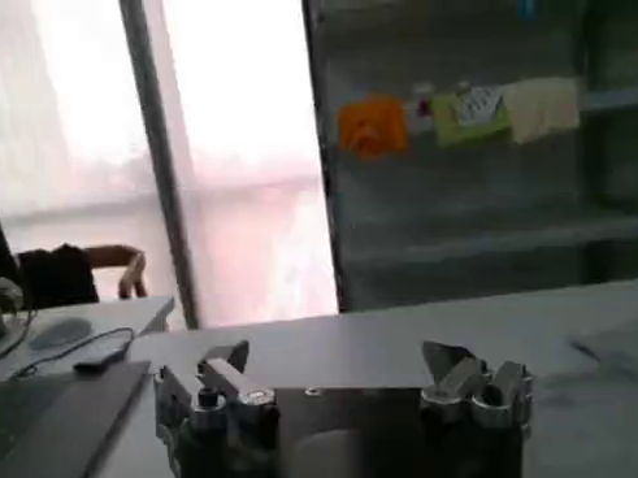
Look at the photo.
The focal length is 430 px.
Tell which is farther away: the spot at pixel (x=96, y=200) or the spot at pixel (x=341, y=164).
the spot at pixel (x=96, y=200)
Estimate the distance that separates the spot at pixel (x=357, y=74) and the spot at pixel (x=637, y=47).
0.8 metres
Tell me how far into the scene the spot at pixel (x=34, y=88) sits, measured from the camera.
1.8 metres
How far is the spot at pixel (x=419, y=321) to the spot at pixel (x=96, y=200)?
1.7 metres
